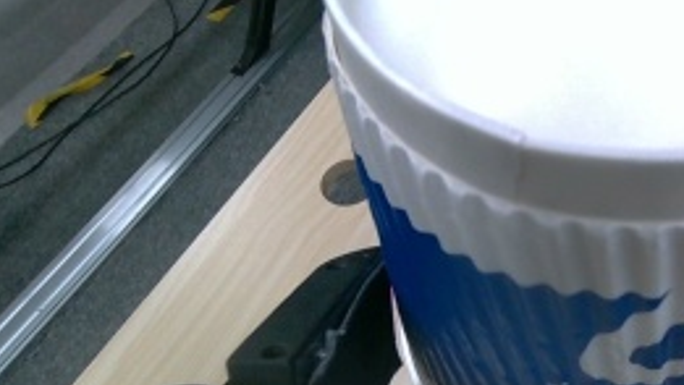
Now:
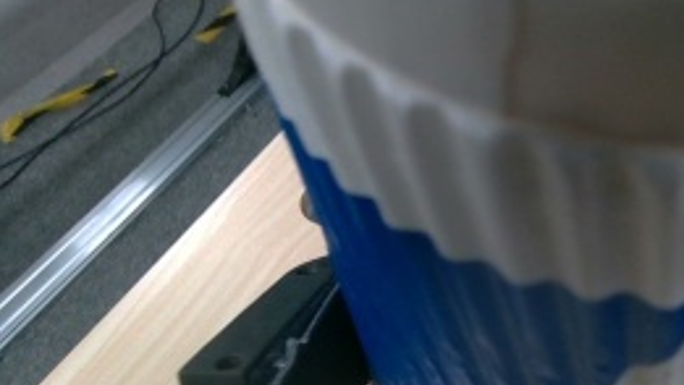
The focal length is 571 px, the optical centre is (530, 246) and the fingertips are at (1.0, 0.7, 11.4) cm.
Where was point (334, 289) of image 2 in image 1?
[365, 283]
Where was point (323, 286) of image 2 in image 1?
[354, 281]
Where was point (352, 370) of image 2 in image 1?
[380, 362]
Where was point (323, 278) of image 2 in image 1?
[354, 273]
